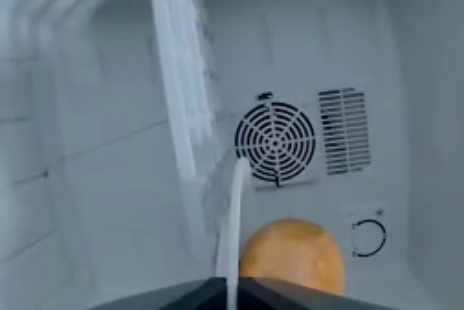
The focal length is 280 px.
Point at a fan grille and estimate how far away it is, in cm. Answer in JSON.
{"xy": [274, 143], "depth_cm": 27.5}
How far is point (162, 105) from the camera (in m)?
0.275
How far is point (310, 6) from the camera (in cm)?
25.0
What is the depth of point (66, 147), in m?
0.291
